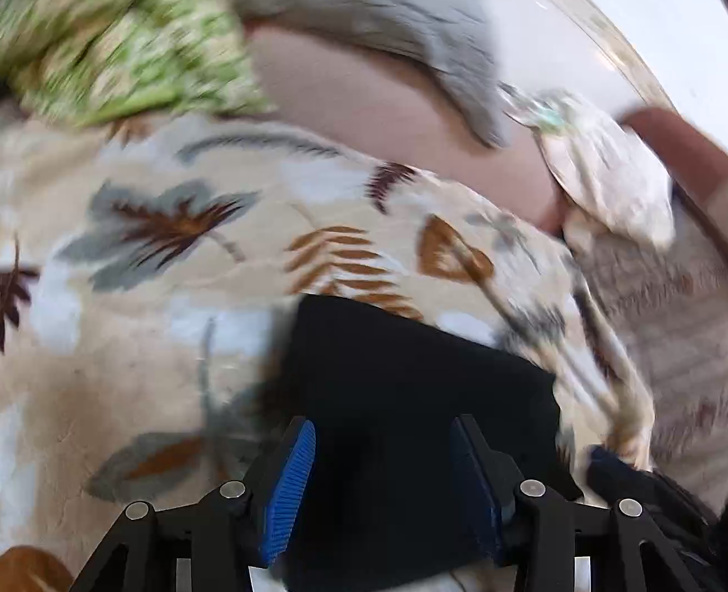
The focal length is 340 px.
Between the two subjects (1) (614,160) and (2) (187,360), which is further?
(1) (614,160)

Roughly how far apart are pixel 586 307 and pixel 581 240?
0.691ft

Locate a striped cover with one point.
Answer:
(701, 334)

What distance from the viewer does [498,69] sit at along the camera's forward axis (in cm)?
40.2

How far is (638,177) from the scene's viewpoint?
1.662 ft

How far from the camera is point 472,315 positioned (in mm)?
336

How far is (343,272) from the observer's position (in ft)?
0.95

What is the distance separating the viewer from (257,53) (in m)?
0.40

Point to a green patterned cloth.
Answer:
[117,44]

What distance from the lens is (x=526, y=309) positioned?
0.39m

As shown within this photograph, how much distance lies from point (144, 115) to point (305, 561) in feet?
1.43

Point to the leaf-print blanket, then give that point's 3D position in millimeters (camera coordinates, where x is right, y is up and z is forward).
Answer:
(117,300), at (-154, 2, 175)

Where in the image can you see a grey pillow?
[379,16]

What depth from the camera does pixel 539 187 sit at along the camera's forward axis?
58.0cm

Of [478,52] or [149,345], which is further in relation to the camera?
[478,52]

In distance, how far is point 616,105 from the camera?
67.1 cm

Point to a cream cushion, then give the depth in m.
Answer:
(612, 183), 0.533 m

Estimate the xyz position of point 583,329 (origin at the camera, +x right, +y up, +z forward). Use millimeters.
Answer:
(316, -41, 424)

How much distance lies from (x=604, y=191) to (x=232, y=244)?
67.2 centimetres

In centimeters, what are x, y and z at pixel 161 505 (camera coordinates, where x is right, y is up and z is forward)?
(-9.7, -9.3, 11.8)

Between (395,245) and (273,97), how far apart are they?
1.043ft

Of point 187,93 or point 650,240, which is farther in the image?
point 650,240

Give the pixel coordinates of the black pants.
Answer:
(412, 389)
